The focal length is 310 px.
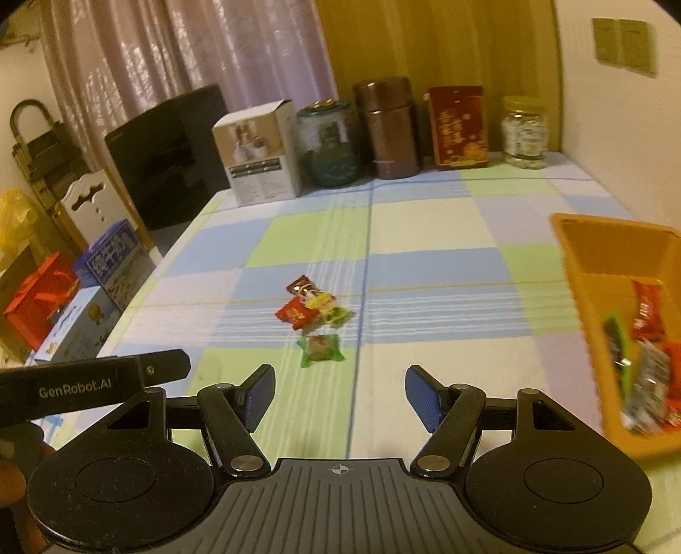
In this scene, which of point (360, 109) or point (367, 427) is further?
point (360, 109)

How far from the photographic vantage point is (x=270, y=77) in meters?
1.249

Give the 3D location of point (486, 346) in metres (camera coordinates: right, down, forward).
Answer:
(0.139, 0.048, 0.276)

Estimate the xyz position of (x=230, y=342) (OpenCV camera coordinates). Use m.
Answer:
(-0.125, 0.054, 0.352)

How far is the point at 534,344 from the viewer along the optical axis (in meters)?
0.260

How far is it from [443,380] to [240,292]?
28.6 centimetres

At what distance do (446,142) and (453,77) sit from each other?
0.164m

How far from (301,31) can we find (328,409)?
1490 millimetres

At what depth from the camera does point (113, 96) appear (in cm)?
122.2

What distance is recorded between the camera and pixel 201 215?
0.660 meters

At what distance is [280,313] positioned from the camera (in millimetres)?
359

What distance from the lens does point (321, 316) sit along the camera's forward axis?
0.346 m

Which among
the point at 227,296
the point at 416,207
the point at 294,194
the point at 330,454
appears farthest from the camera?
the point at 294,194

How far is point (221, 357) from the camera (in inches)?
13.28

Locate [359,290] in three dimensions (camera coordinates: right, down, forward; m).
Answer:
(0.025, -0.005, 0.377)

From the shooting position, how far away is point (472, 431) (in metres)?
0.069

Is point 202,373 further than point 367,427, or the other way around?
point 202,373

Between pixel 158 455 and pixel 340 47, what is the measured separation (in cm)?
69.8

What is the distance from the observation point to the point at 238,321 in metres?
0.376

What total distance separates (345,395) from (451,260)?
0.701 ft

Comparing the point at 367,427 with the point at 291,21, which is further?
the point at 291,21

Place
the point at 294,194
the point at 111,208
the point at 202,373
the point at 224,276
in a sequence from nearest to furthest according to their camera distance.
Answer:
the point at 202,373 < the point at 224,276 < the point at 294,194 < the point at 111,208

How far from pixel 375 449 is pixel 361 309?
0.162 metres
